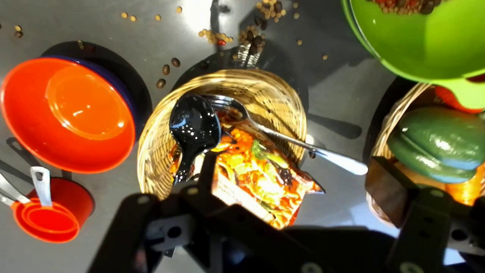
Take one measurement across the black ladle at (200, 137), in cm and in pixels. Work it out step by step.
True size: about 4.9 cm
Opposite edges: (175, 140), (221, 136)
Apparent size = sqrt((221 - 175)^2 + (140 - 136)^2) = 46 px
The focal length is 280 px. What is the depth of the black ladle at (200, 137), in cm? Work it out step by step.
Distance = focal length * true size / apparent size = 280 * 4.9 / 46 = 29.8 cm
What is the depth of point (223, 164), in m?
0.29
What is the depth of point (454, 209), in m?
0.11
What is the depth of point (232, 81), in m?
0.27
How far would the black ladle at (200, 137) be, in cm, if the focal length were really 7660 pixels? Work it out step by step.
Distance = focal length * true size / apparent size = 7660 * 4.9 / 46 = 816.0 cm
